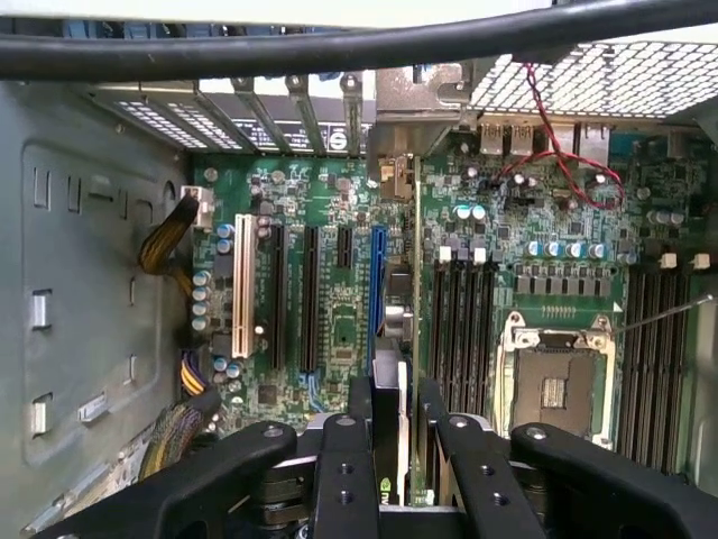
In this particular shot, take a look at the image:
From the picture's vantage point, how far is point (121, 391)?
212 millimetres

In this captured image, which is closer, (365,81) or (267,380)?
(365,81)

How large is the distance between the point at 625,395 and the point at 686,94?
17.8 cm

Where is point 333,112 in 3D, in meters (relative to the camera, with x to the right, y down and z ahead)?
(-0.010, -0.069, 0.189)

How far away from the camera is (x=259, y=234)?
26.6 centimetres

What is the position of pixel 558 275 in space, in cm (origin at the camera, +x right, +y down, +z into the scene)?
(12.6, 0.1, 27.7)

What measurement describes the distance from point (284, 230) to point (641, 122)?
0.209 m

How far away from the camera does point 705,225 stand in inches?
10.86

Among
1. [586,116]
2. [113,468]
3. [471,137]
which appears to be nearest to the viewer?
[113,468]

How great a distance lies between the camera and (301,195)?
27.5 centimetres

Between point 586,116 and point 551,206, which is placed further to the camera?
point 551,206

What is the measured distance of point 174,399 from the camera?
0.271 metres

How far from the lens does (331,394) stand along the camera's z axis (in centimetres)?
28.0

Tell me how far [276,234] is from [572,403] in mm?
215

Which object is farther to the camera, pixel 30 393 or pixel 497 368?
pixel 497 368

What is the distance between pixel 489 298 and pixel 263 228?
144 mm

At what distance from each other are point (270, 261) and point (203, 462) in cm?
18.9

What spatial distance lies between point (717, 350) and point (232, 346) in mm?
298

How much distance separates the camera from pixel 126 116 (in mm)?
191

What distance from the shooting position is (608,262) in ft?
0.909

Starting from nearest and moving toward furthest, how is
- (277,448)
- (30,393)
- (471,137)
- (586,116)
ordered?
(277,448) → (30,393) → (586,116) → (471,137)

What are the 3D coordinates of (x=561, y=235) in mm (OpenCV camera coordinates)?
(128, -25, 276)

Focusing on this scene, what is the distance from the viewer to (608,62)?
0.509ft
